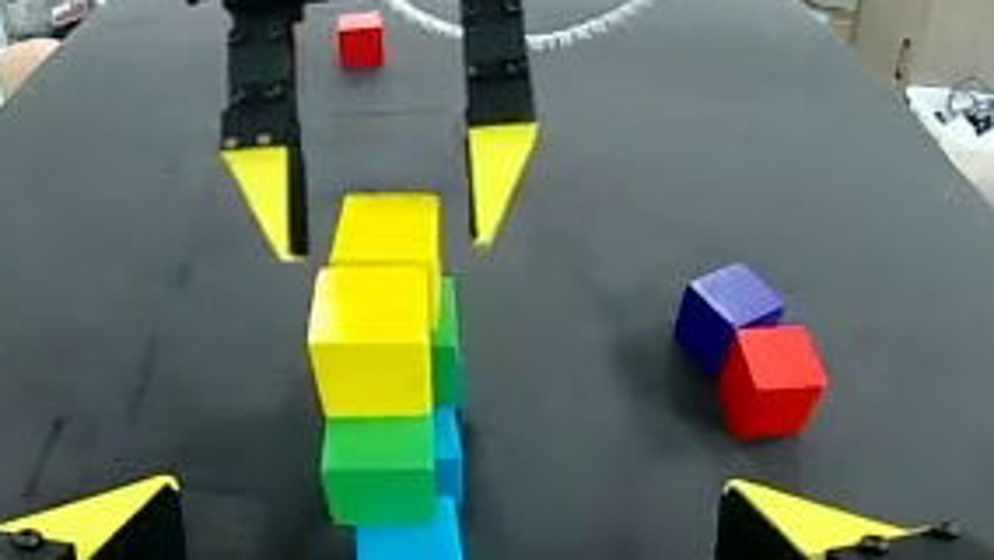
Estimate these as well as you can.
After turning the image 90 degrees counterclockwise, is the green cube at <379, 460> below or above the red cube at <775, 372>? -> Below
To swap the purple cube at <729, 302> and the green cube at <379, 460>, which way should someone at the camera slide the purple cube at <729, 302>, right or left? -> Left
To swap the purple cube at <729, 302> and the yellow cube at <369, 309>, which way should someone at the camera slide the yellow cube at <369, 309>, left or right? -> Right
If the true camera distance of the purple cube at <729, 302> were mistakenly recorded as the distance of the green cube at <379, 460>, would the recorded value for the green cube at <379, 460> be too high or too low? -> Too high
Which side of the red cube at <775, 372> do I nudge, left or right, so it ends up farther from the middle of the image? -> Left
